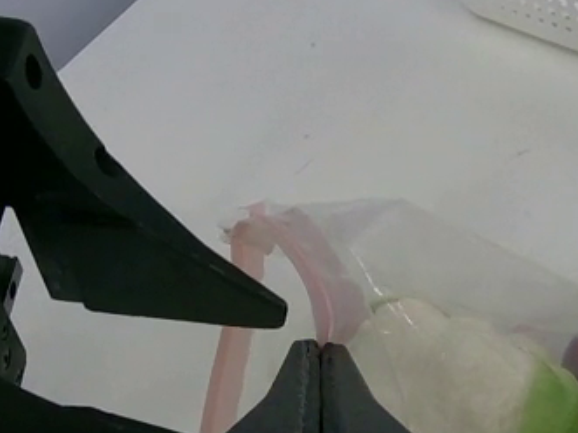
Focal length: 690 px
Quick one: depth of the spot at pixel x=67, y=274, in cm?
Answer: 20.8 centimeters
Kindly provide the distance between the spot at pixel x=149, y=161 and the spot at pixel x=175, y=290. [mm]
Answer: 373 millimeters
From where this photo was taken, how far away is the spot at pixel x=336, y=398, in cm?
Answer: 10.6 centimeters
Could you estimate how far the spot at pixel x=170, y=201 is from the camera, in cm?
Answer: 53.2 centimeters
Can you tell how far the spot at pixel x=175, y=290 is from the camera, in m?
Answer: 0.210 meters
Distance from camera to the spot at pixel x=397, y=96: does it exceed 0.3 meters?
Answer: yep
